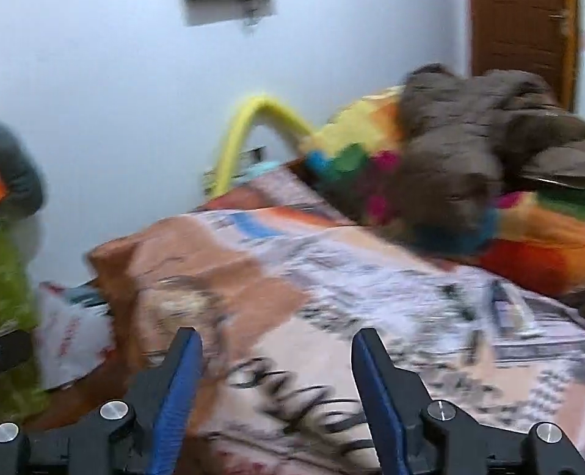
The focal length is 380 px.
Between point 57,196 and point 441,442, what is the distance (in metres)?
1.310

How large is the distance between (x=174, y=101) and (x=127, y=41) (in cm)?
28.7

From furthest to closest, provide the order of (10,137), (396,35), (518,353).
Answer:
(396,35)
(10,137)
(518,353)

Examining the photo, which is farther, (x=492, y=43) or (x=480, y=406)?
(x=492, y=43)

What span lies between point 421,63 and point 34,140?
2260 millimetres

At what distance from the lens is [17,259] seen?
85.3 cm

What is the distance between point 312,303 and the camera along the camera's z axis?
53.2 cm

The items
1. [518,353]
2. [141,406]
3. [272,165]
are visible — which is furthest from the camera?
[272,165]

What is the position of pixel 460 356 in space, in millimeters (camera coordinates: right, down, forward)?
(210, 146, 417)

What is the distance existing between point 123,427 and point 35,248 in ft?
4.299

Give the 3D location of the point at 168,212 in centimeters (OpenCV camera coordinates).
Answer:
(-47.9, -10.0, 140.8)

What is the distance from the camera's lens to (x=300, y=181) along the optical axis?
38.33 inches

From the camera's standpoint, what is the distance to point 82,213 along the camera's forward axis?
45.81 inches

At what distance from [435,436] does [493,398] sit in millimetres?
373

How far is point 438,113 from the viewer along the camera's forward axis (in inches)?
24.89

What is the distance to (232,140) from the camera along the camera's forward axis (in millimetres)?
1412

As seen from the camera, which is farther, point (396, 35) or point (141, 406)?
point (396, 35)

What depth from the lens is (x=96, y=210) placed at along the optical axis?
1.196 meters

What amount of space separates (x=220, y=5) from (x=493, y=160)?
3.809 feet

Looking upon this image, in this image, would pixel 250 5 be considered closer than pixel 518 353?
No

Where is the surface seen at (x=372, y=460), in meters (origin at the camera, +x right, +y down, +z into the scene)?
(0.084, 0.226, 0.329)

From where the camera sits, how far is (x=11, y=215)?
0.904 meters

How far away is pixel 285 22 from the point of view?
4.678 feet
